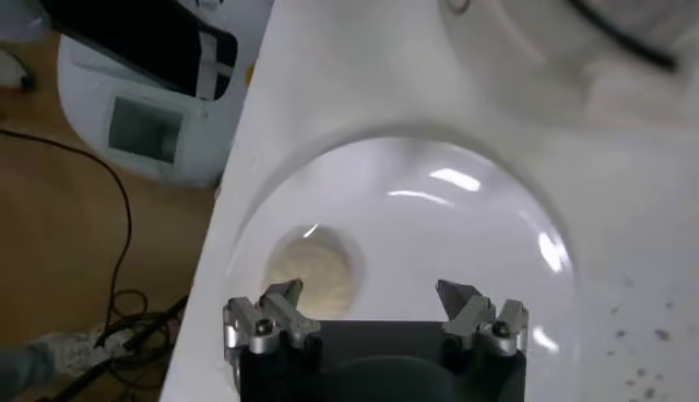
How far from the camera would you say the point at (33,46) is?
Answer: The depth of the point at (33,46) is 110.1 centimeters.
The point at (324,347) and the point at (115,192): distance?
Answer: From the point at (324,347) to the point at (115,192) it is 118.5 centimeters.
depth of the point at (671,335)
Answer: The distance from the camera to the point at (671,335) is 33.7 centimeters.
